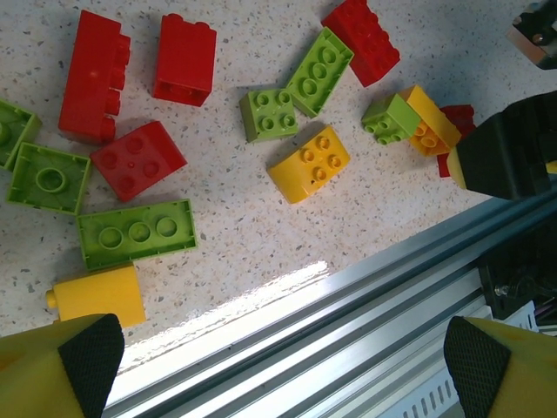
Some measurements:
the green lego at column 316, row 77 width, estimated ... 3.1 centimeters
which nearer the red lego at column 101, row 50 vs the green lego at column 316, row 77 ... The red lego
